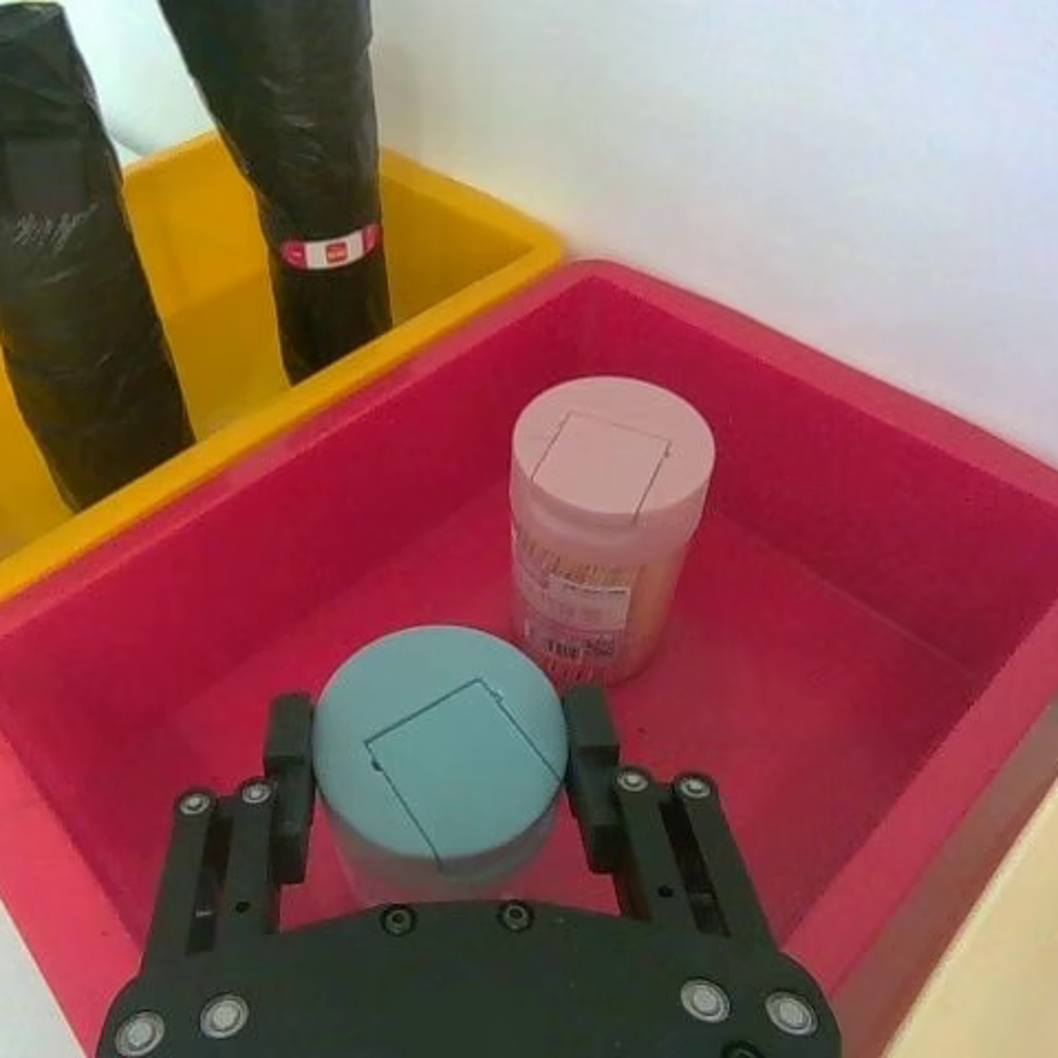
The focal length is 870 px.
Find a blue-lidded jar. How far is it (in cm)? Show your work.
Pixel: (435, 739)
Edges: (314, 752), (567, 752)
Size in pixels = 567 - 314 = 253 px
True size ≈ 4.5 cm
Distance from the camera = focal length × true size / size in pixels = 870 × 4.5 / 253 = 15.5 cm
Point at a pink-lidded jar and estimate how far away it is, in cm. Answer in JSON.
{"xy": [605, 519], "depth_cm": 20.1}
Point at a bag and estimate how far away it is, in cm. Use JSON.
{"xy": [38, 265], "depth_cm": 23.3}
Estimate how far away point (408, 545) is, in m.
0.297
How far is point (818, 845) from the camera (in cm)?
22.4
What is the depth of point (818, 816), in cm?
22.9
